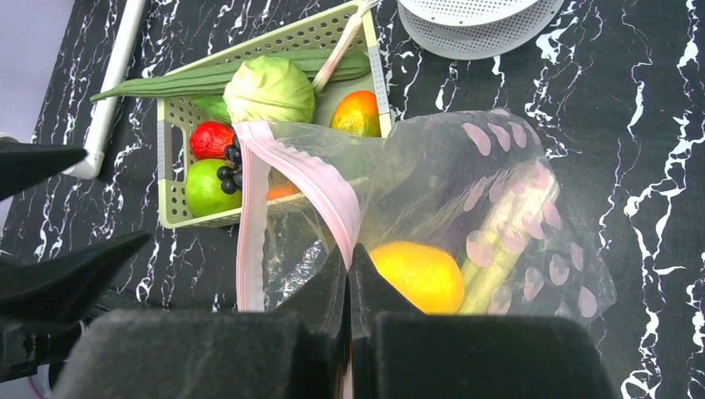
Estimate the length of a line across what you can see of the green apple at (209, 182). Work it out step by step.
True size ≈ 6.6 cm
Edges: (204, 160), (217, 211)
Size in the image = √((217 − 204)² + (211 − 160)²) = 53 px
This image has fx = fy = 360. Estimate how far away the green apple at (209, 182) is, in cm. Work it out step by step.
Distance = focal length × true size ÷ size in the image = 360 × 6.6 ÷ 53 = 44.8 cm
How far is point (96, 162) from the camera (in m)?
0.589
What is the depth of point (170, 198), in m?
0.444
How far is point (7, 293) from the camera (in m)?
0.186
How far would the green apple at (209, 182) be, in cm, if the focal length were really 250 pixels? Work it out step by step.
Distance = focal length × true size ÷ size in the image = 250 × 6.6 ÷ 53 = 31.1 cm
